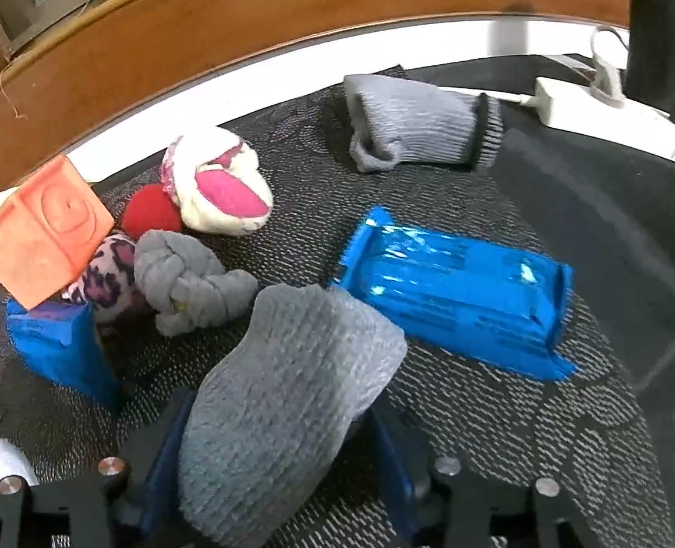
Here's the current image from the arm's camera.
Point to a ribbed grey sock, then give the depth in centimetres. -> x=285, y=419, 8.6 cm
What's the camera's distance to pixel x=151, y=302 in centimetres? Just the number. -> 14.4
